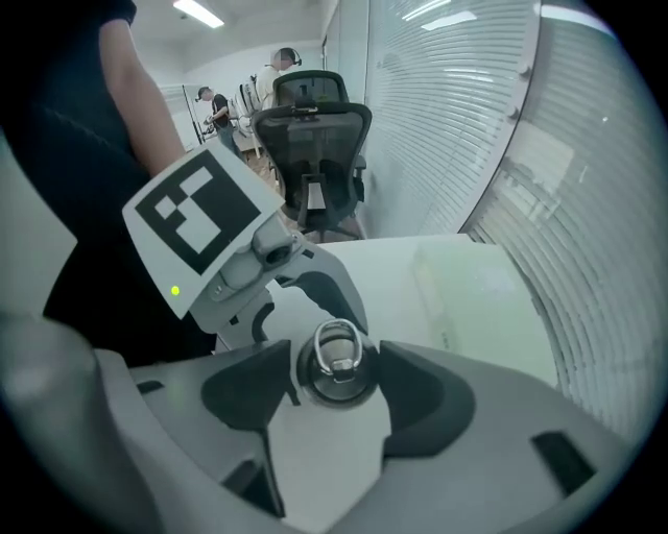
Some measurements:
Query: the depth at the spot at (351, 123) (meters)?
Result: 0.502 m
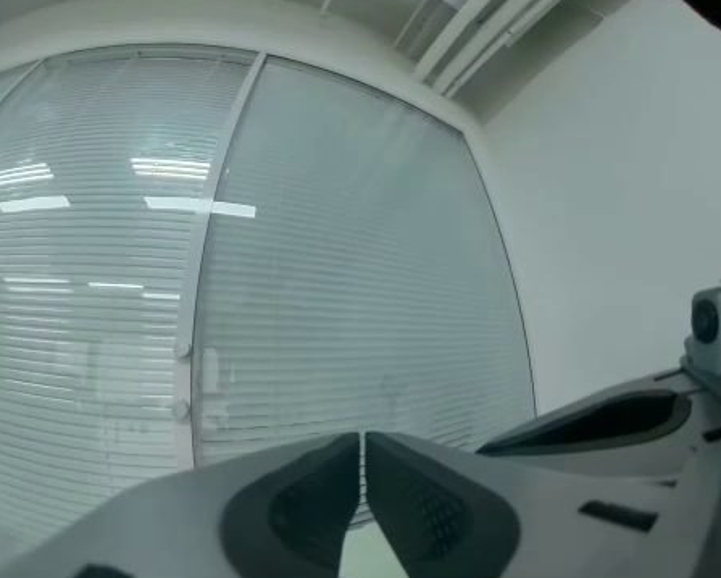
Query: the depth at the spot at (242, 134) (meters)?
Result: 0.577 m
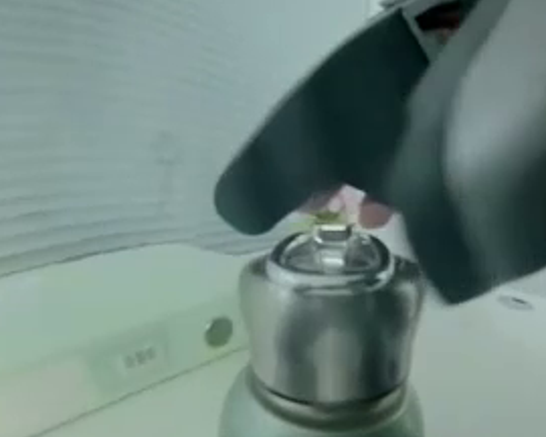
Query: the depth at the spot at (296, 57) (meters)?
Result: 0.659 m
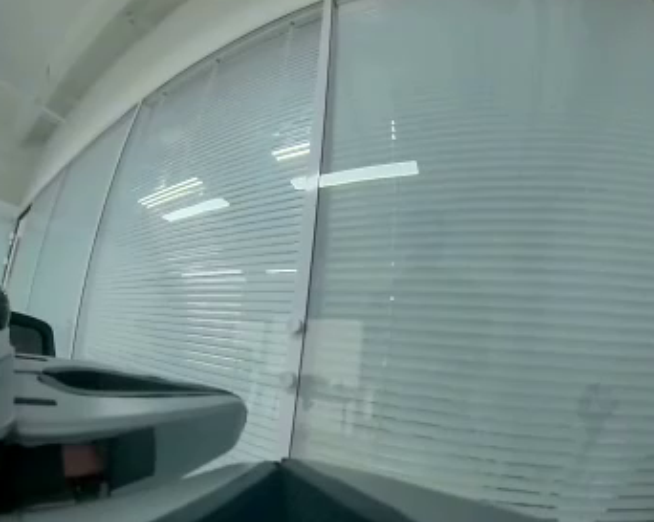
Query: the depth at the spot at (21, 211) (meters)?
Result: 2.222 m
